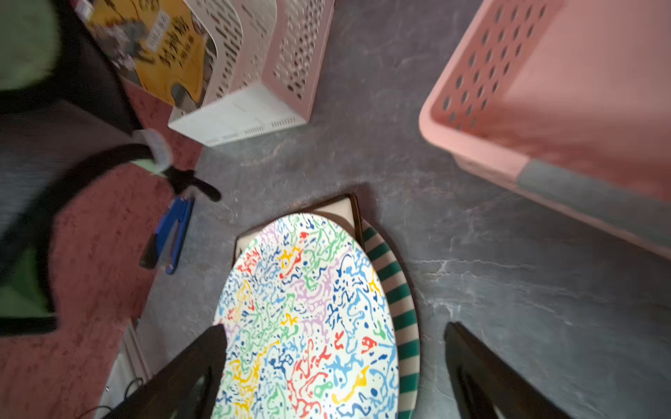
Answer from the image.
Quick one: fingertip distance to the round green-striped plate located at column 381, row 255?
0.139 meters
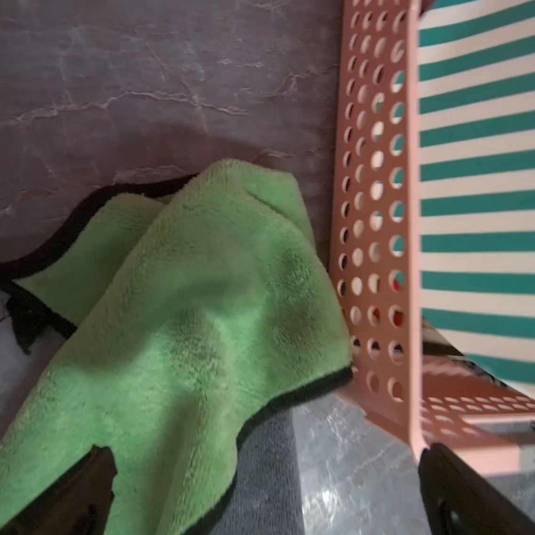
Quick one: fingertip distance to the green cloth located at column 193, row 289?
0.078 meters
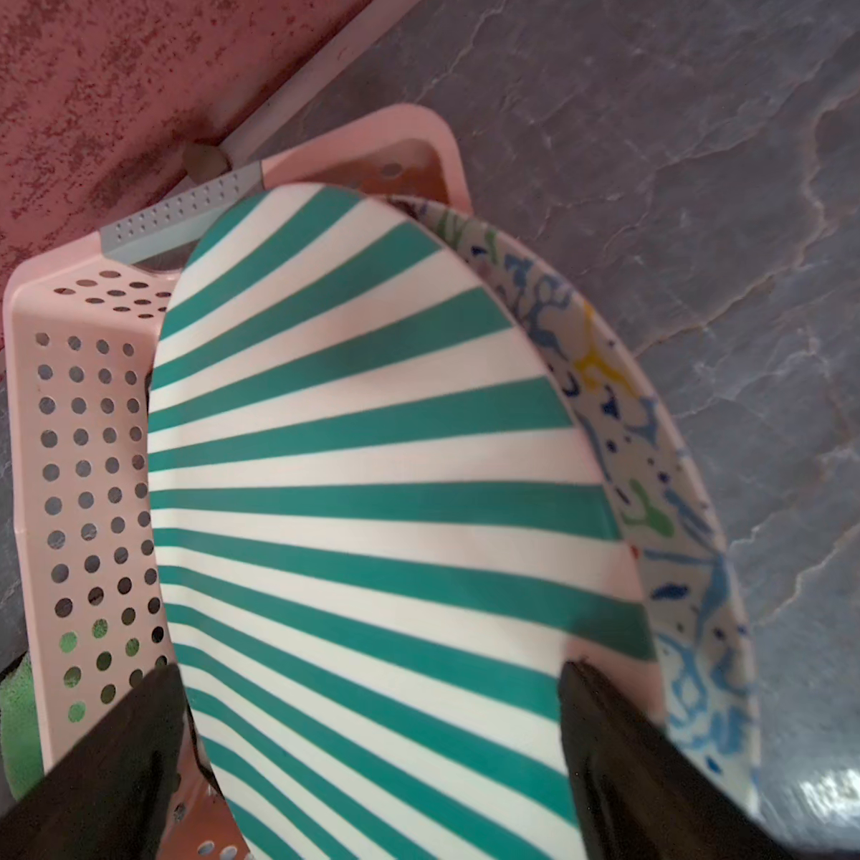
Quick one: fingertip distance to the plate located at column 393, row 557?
0.037 meters
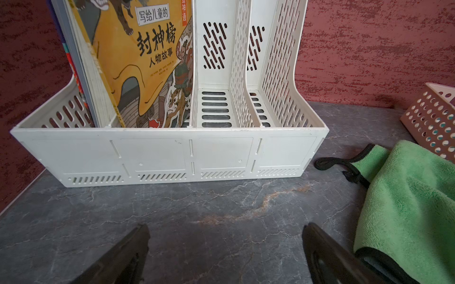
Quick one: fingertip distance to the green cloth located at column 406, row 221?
0.259 meters
